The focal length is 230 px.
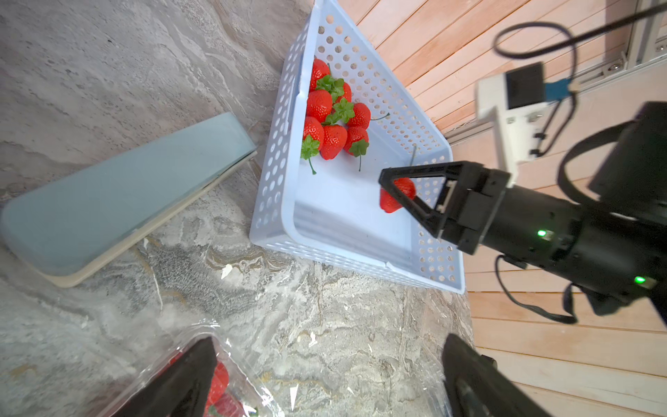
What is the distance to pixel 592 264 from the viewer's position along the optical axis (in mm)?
162

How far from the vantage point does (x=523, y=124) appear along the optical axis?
18.6cm

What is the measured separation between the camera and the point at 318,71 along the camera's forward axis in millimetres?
281

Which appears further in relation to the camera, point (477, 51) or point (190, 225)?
point (477, 51)

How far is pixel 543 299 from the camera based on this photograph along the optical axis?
55.6 cm

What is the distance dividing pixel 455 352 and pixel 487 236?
5.57 inches

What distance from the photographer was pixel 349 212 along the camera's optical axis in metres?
0.326

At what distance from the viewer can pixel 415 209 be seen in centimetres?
22.4

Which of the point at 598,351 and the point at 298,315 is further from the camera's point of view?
the point at 598,351

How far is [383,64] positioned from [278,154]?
0.641 ft

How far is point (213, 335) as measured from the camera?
18.7cm

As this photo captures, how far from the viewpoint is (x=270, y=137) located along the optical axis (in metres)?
0.248

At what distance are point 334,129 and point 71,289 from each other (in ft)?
0.845

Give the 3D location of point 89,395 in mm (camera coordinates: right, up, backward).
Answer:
(-141, -101, -137)

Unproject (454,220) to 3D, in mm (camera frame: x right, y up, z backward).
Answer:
(106, -6, -195)

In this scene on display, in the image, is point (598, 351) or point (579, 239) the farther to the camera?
point (598, 351)

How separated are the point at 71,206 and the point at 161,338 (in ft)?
0.348
